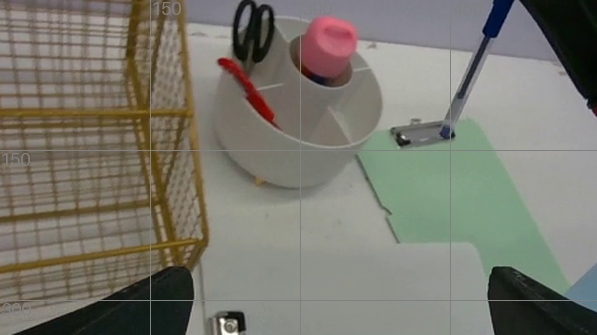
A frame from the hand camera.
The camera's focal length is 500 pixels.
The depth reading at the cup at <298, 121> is 44.5 cm.
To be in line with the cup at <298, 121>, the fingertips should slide 4.8 cm left.
